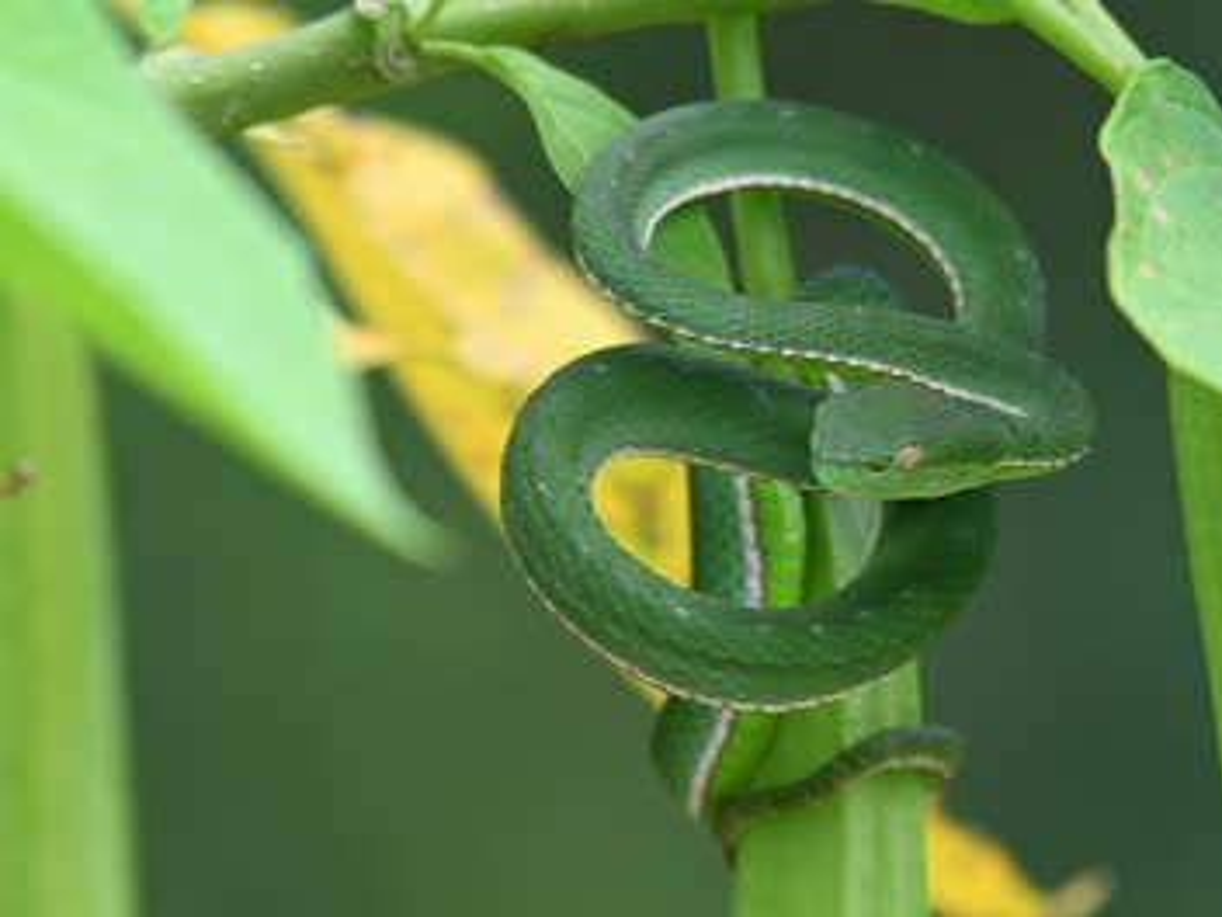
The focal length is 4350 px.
Input: how wide the snake coil at (789,428) is (inches)? Roughly is fine. Spell it out.
Output: three inches
Input: Camera-to-snake coil at (789,428) range (inches)? Roughly is fine. Spell it out.
Output: twenty-five inches
Input: How far would I have to move to get from the snake coil at (789,428) to the green leaf at (581,140) in a straight line (inches)? Roughly is fine. Spell it out.
Output: two inches
